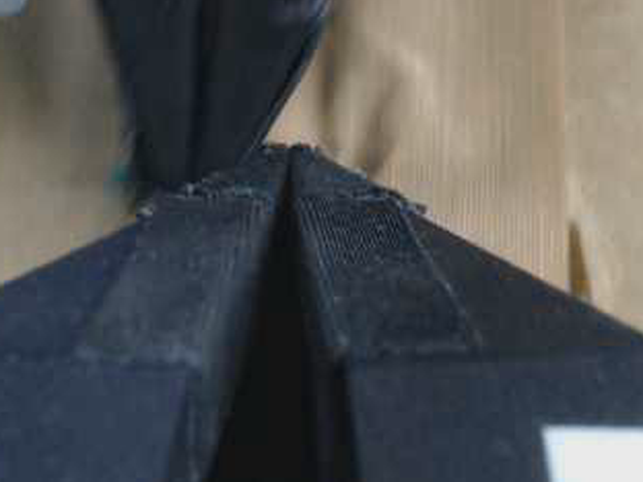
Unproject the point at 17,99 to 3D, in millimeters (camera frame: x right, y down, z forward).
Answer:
(-35, -16, 150)

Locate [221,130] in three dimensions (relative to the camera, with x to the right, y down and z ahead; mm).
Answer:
(-10, -11, 129)

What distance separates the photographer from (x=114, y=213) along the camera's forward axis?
142 mm

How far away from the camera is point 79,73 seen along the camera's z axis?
0.15 meters

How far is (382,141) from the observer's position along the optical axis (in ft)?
0.48

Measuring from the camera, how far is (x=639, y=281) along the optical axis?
135 millimetres

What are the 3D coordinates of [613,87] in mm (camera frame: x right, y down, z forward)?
(32, -17, 145)

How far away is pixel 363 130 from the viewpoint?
149mm

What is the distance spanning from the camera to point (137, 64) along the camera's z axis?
0.410 ft

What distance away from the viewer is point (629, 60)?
5.76 inches

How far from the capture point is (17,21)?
0.15 metres

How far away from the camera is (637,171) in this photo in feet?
0.46
